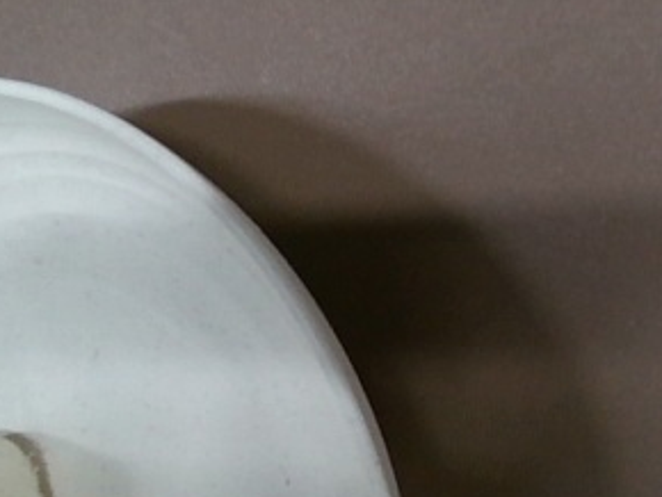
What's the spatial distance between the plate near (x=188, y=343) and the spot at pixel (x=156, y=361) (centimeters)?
about 1.0 cm
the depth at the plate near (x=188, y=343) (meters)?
about 0.195 m
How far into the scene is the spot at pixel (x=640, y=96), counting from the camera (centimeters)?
about 15.7 cm
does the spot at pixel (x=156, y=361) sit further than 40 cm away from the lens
no
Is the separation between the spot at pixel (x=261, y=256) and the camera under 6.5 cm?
no
